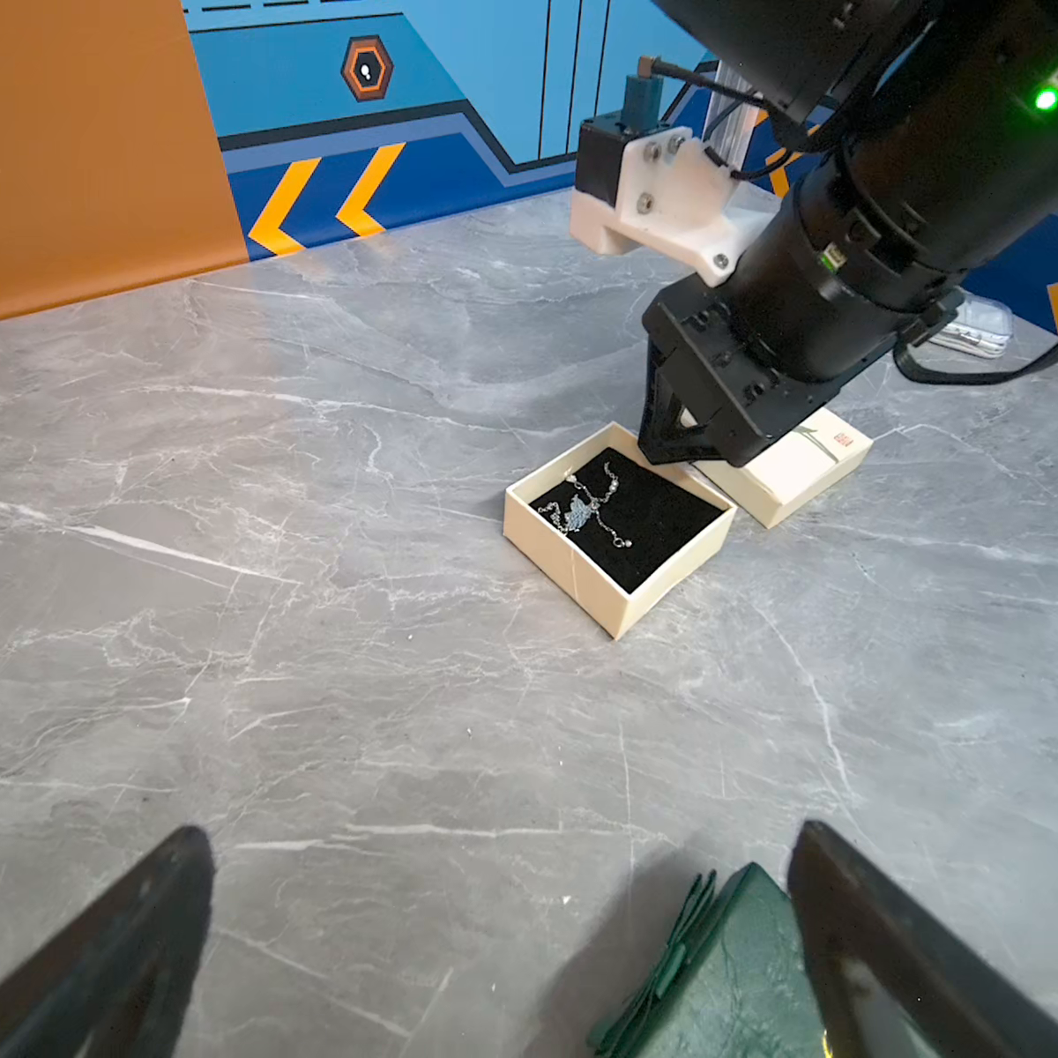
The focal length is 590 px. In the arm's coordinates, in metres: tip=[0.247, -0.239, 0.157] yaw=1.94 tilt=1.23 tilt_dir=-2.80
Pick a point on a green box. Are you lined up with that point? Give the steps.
Green box: pixel (719, 962)
Spot straight below the gripper: (476, 994)
Gap right in the image ≈ 0.072 m
Gap up in the image ≈ 0.002 m
Image right, in the arm's axes = (cos(yaw), sin(yaw)) = (cos(1.94), sin(1.94)) = (-0.361, 0.933)
Image up, in the arm's axes = (-sin(yaw), cos(yaw)) = (-0.933, -0.361)
Move = gap right · image right + gap up · image up = 0.072 · (-0.361, 0.933) + 0.002 · (-0.933, -0.361) = (-0.028, 0.066) m
New position = tip + move = (0.247, -0.239) + (-0.028, 0.066) = (0.219, -0.173) m
Distance to move = √((-0.028)² + 0.066²) = 0.072 m
Lined up (within 0.02 m)? 0.072 ≥ 0.02, so no
